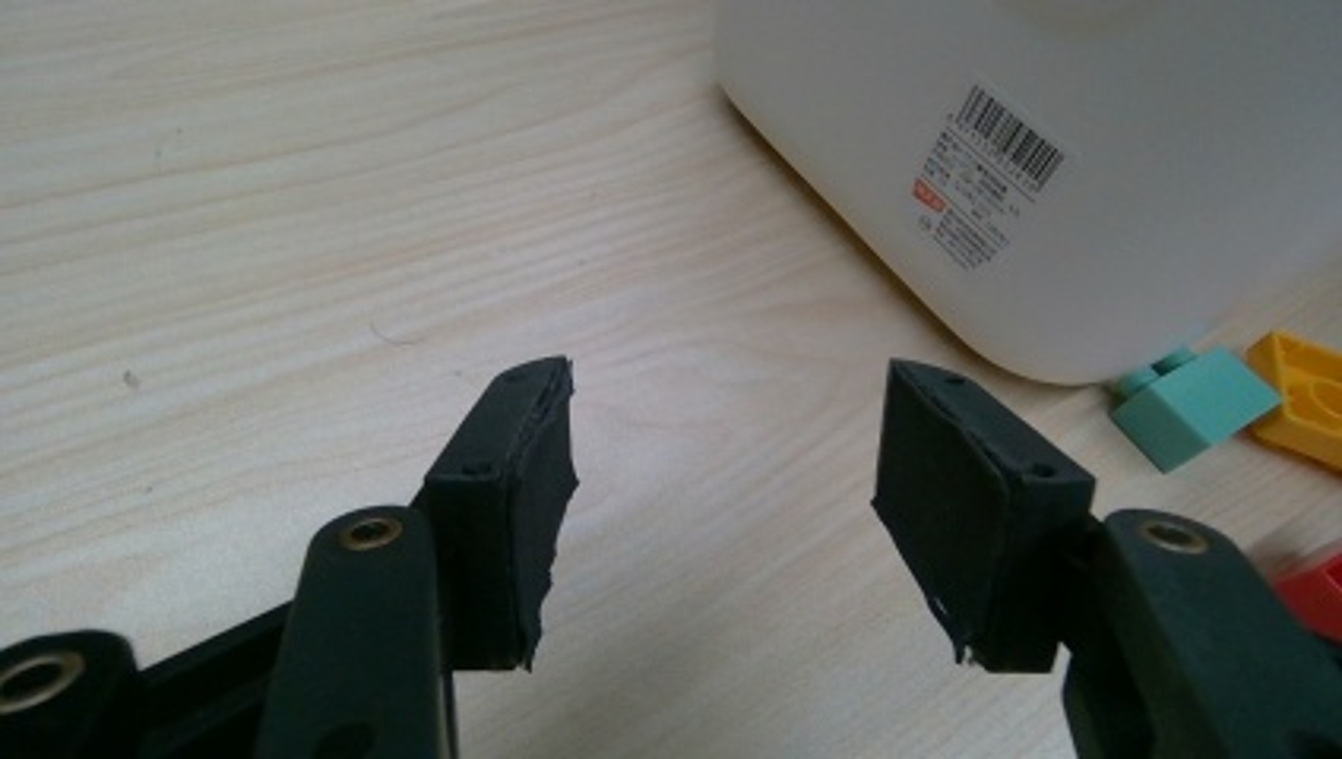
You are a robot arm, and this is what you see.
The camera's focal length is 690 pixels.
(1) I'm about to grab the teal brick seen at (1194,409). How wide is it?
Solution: 19 mm
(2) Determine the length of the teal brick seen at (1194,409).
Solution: 35 mm
